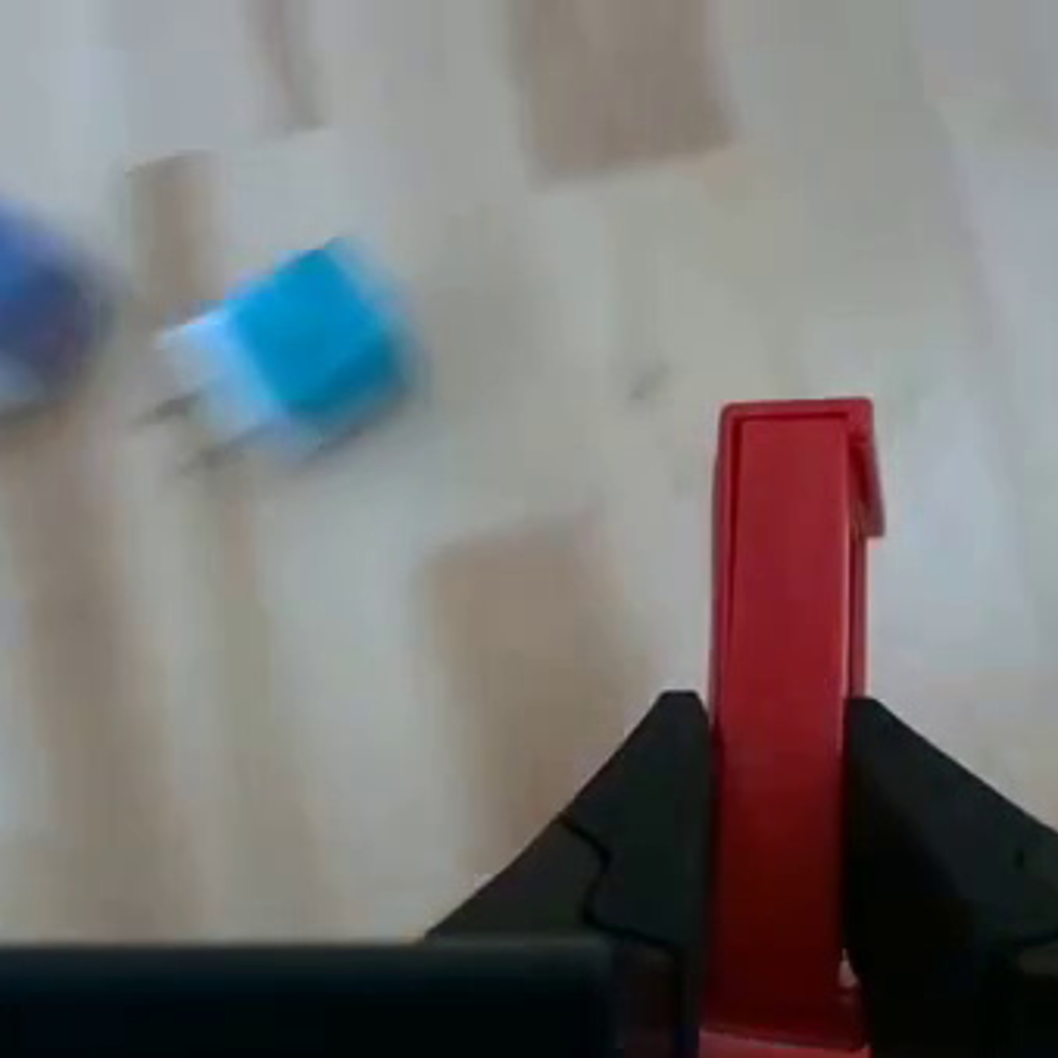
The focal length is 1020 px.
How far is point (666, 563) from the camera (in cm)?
21.1
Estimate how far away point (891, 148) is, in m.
0.227
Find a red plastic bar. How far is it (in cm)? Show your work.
Location: (794, 454)
Endpoints: (782, 1040), (802, 403)
Size in pixels = √((802 - 782)² + (1040 - 403)²) = 637 px
Actual size ≈ 5.9 cm
Distance from the camera = focal length · actual size / size in pixels = 1020 · 5.9 / 637 = 9.4 cm
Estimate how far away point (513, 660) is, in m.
0.206
